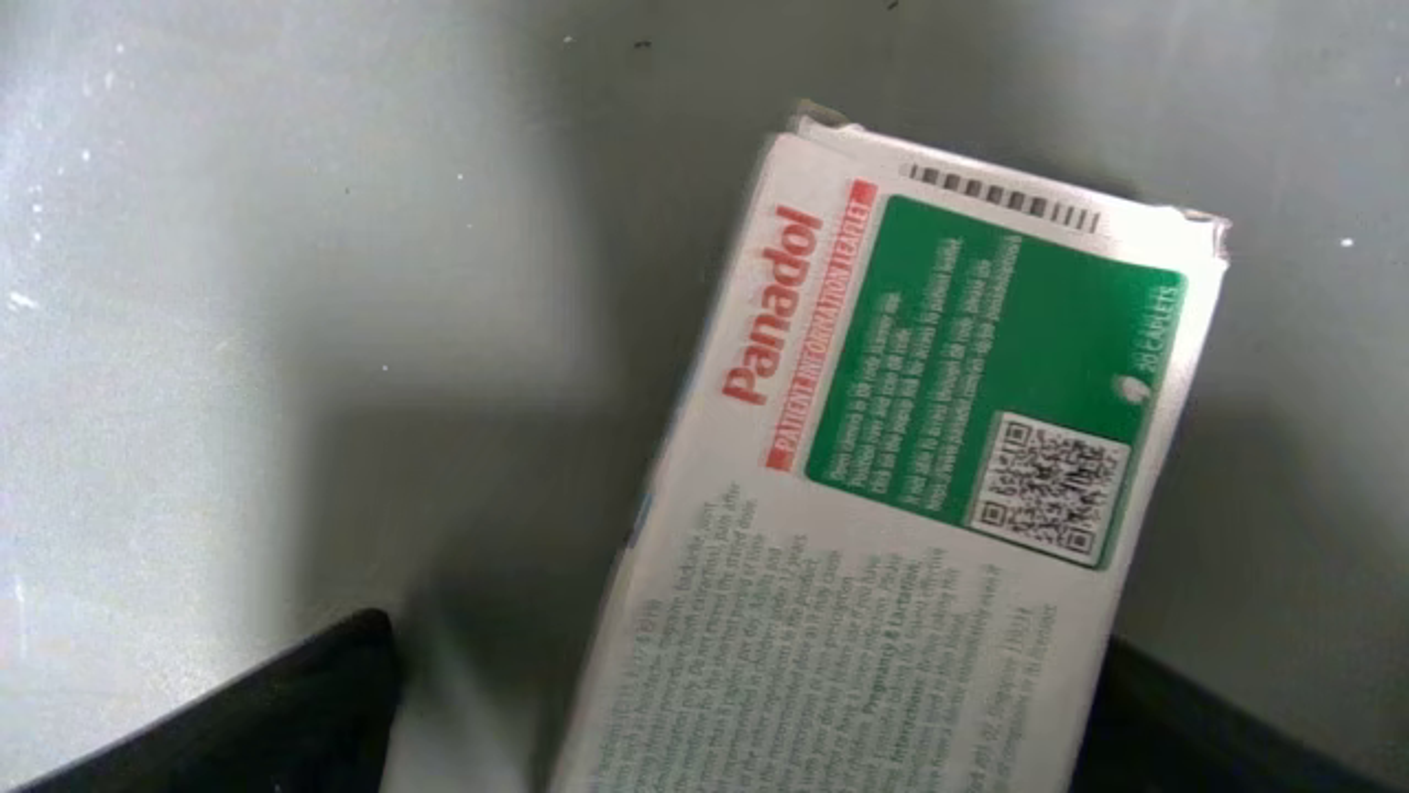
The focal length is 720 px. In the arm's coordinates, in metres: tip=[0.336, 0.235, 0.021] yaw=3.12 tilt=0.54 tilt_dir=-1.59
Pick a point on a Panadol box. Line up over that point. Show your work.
Panadol box: pixel (881, 507)
Going straight down, the gripper lands at: (703, 650)
Offset right in the image: about 0.019 m
Offset up in the image: about 0.021 m
Image right, in the arm's axes = (cos(yaw), sin(yaw)) = (cos(3.12), sin(3.12)) = (-1.000, 0.022)
Image up, in the arm's axes = (-sin(yaw), cos(yaw)) = (-0.022, -1.000)
Move = offset right * image right + offset up * image up = 0.019 * (-1.000, 0.022) + 0.021 * (-0.022, -1.000) = (-0.019, -0.021) m
Goal = tip + move = (0.336, 0.235) + (-0.019, -0.021) = (0.317, 0.214) m
Length of the move = sqrt((-0.019)^2 + (-0.021)^2) = 0.028 m
Lined up before moving (within 0.02 m)? 0.028 >= 0.02, so no
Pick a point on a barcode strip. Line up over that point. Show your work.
Barcode strip: pixel (1002, 201)
Going straight down, the gripper lands at: (703, 650)
Offset right in the image: about 0.032 m
Offset up in the image: about 0.054 m
Image right, in the arm's axes = (cos(yaw), sin(yaw)) = (cos(3.12), sin(3.12)) = (-1.000, 0.022)
Image up, in the arm's axes = (-sin(yaw), cos(yaw)) = (-0.022, -1.000)
Move = offset right * image right + offset up * image up = 0.032 * (-1.000, 0.022) + 0.054 * (-0.022, -1.000) = (-0.033, -0.053) m
Goal = tip + move = (0.336, 0.235) + (-0.033, -0.053) = (0.303, 0.182) m
Length of the move = sqrt((-0.033)^2 + (-0.053)^2) = 0.062 m
Lined up before moving (within 0.02 m)? 0.062 >= 0.02, so no
